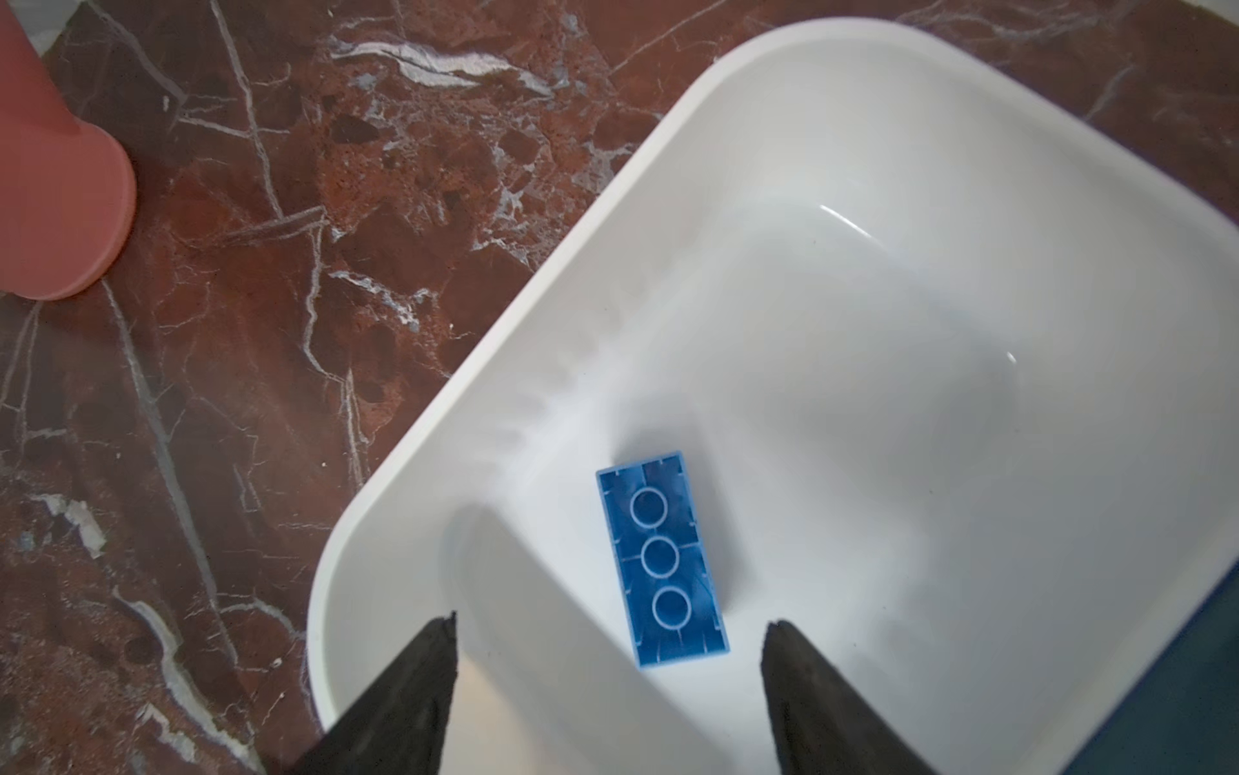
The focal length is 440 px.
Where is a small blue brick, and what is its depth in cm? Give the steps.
Pixel: (647, 496)
Edges: (619, 572), (704, 552)
Span in the image = √((704 - 619)² + (572 - 552)²) = 87 px
Actual span ≈ 3.1 cm
Distance from the camera = focal length · actual span / span in the image = 440 · 3.1 / 87 = 15.7 cm
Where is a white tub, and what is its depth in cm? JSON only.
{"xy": [879, 292], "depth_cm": 16.9}
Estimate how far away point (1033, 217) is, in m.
0.14
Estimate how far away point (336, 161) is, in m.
0.22
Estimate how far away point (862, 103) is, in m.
0.14
